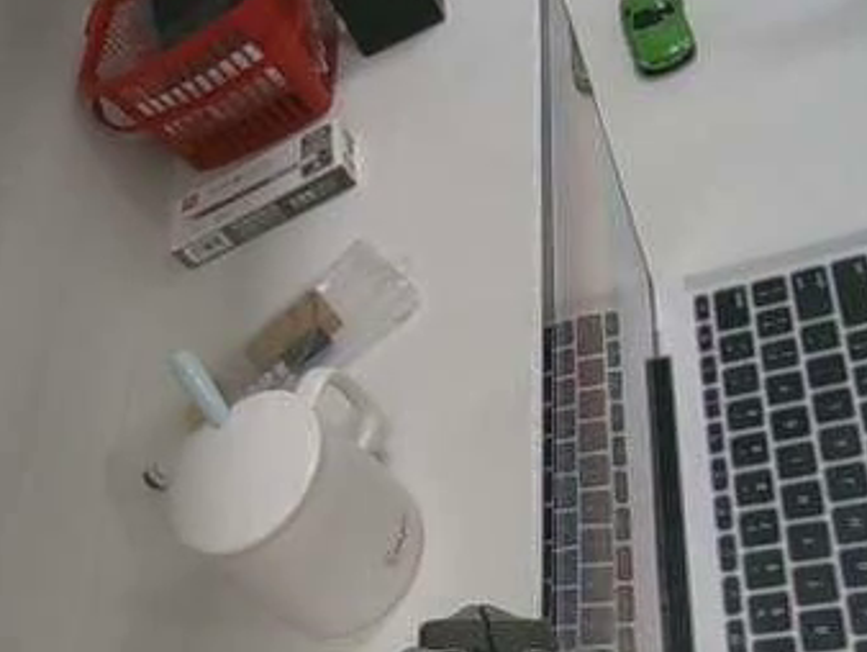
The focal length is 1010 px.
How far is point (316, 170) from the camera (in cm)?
68.9
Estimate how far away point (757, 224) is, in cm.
51.3
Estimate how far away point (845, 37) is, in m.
0.56
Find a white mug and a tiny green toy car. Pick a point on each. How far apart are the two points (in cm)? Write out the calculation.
White mug: at (288, 504), depth ~ 42.5 cm
Tiny green toy car: at (650, 19), depth ~ 62.8 cm
Difference across the image ~ 34.5 cm
Depth difference = 62.8 - 42.5 = 20.3 cm
Total distance = sqrt(difference across the image**2 + depth difference**2) = sqrt(34.5**2 + 20.3**2) = 40.0 cm
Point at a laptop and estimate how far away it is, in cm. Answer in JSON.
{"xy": [840, 542], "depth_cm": 39.1}
